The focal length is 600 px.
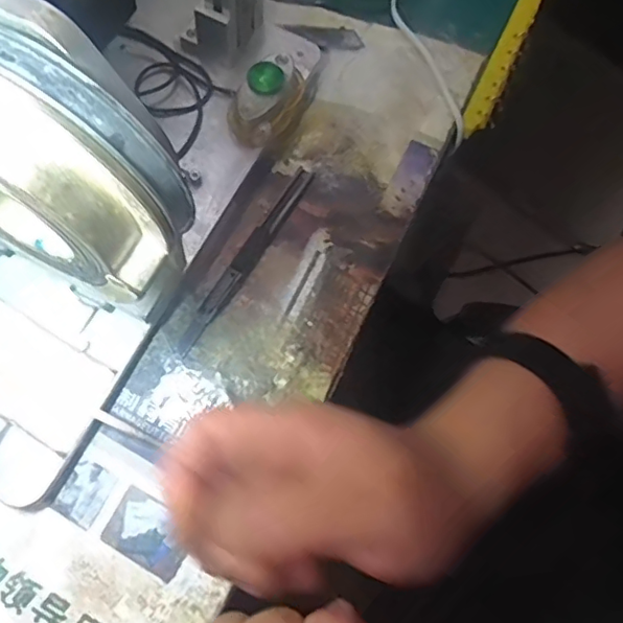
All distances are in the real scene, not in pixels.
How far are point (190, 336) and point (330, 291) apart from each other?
91mm

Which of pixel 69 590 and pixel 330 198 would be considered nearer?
pixel 69 590

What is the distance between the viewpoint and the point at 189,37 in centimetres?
39.2

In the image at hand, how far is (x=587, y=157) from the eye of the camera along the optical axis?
1.169 m

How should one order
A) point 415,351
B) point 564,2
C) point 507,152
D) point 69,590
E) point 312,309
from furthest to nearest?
point 507,152 → point 564,2 → point 415,351 → point 312,309 → point 69,590

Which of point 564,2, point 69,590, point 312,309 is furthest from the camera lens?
point 564,2

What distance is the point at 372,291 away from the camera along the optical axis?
379mm

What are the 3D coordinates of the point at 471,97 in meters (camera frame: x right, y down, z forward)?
(0.110, -0.149, 0.418)

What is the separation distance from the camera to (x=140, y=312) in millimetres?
320

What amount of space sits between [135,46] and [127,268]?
24.4cm

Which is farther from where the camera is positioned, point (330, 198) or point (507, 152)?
point (507, 152)

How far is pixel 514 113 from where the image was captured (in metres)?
1.186

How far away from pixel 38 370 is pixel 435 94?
31.4 centimetres

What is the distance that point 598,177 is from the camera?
120.7 centimetres

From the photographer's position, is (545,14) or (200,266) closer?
(200,266)

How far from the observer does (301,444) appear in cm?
22.4

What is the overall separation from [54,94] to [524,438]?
231 mm

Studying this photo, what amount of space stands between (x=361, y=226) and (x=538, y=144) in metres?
0.966

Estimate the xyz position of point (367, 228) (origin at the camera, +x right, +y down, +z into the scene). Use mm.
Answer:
(35, -55, 391)

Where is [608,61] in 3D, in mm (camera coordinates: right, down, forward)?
(438, -374, 911)

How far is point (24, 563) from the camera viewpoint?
1.029ft

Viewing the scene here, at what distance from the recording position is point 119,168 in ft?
0.615

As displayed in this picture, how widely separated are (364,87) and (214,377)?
230 millimetres
